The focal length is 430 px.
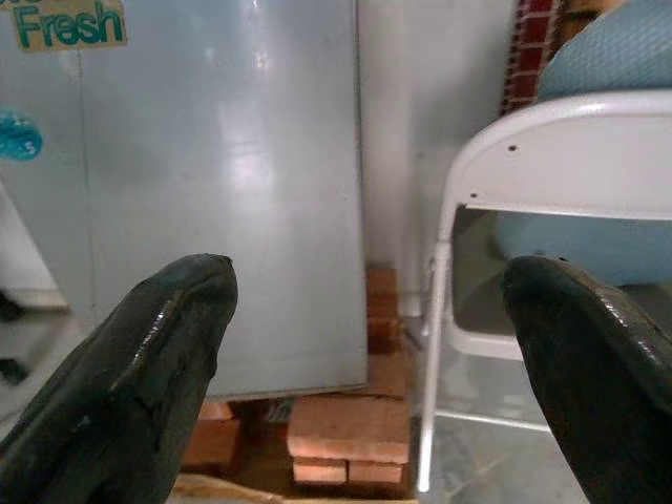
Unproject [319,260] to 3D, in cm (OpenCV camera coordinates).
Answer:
(-2.1, 1.7, 58.5)

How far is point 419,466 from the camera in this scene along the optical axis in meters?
0.772

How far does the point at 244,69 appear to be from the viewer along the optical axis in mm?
443

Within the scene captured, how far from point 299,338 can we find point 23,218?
0.405 meters

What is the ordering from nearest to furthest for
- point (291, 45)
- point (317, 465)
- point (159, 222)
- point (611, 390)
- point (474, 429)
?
1. point (611, 390)
2. point (291, 45)
3. point (159, 222)
4. point (317, 465)
5. point (474, 429)

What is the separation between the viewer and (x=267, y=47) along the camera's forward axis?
1.416ft

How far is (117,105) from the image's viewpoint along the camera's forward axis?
0.458 m

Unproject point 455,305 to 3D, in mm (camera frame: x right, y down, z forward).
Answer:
(183, 85, 648)

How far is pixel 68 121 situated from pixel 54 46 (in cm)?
7.6

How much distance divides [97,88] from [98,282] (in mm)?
273

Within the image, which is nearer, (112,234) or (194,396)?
(194,396)

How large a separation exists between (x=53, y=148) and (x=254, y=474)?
2.220ft

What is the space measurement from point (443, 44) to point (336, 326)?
1.951ft

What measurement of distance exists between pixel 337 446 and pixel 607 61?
2.110 ft

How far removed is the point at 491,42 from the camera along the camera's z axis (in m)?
0.834

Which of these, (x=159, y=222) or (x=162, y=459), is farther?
(x=159, y=222)

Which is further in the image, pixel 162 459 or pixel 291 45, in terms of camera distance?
pixel 291 45

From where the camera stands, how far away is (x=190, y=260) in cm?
9.4

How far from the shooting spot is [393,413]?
2.389 feet

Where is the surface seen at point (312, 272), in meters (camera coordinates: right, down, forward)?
(-0.031, 0.033, 0.595)

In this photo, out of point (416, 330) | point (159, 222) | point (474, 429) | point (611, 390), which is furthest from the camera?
point (416, 330)

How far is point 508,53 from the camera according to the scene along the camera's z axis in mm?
826

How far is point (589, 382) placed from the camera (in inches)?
2.80
